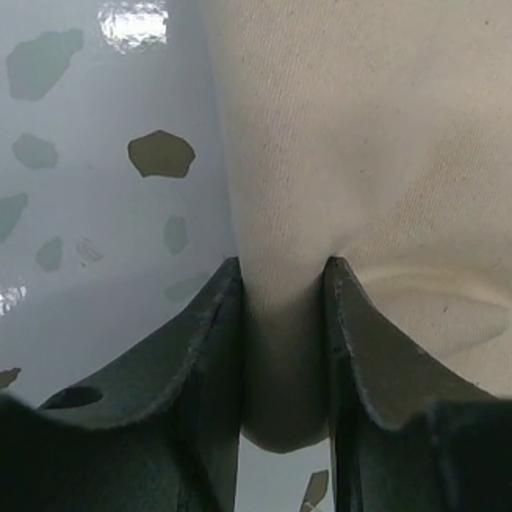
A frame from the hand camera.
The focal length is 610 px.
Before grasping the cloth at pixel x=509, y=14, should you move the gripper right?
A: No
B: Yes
B
